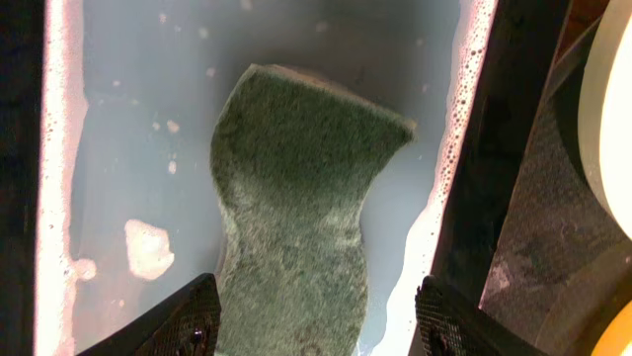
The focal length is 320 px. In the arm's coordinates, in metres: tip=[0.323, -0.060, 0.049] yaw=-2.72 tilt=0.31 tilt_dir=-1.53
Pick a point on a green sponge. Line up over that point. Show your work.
Green sponge: at (297, 218)
Where the gripper would land: (305, 243)
Offset right in the image ≈ -0.003 m
Offset up in the image ≈ 0.011 m
Image right, in the arm's axes = (cos(yaw), sin(yaw)) = (cos(-2.72), sin(-2.72)) = (-0.912, -0.409)
Image up, in the arm's axes = (-sin(yaw), cos(yaw)) = (0.409, -0.912)
Move = offset right · image right + offset up · image up = -0.003 · (-0.912, -0.409) + 0.011 · (0.409, -0.912) = (0.007, -0.009) m
Goal = tip + move = (0.323, -0.060) + (0.007, -0.009) = (0.330, -0.069) m
Distance to move = √(0.007² + (-0.009)²) = 0.011 m
Lined up to begin with (within 0.02 m)? 0.011 < 0.02, so yes
